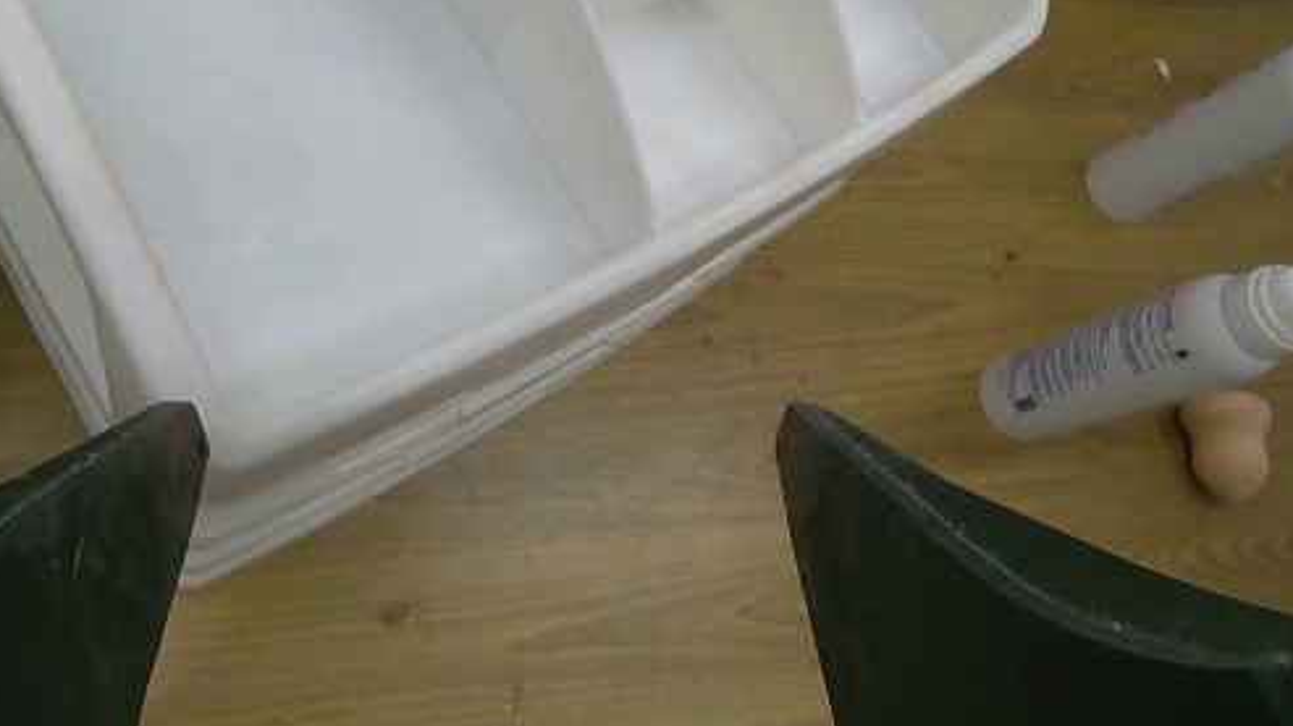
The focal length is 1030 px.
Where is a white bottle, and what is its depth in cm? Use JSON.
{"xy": [1220, 331], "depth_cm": 38.8}
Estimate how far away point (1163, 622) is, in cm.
7.1
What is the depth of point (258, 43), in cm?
21.4
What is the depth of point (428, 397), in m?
0.191
